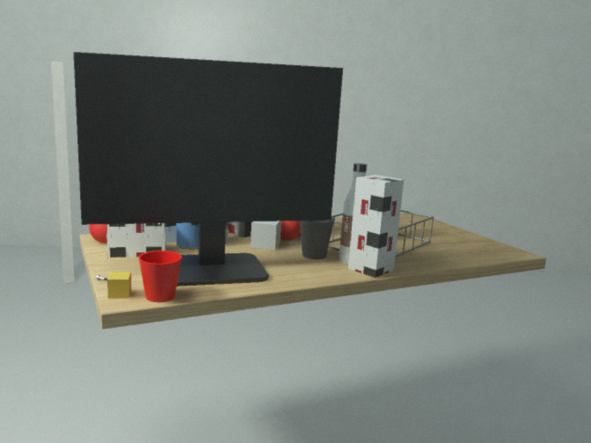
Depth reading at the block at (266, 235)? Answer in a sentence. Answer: It's 1.25 metres away.
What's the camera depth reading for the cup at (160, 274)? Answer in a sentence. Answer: It's roughly 0.89 metres from the lens.
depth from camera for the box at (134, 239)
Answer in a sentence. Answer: I'd say 1.13 metres.
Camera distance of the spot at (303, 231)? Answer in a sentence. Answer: It's roughly 1.19 metres from the lens.
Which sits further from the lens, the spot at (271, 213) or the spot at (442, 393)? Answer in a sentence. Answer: That's the spot at (442, 393).
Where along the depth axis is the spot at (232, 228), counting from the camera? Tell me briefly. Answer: About 1.37 metres.
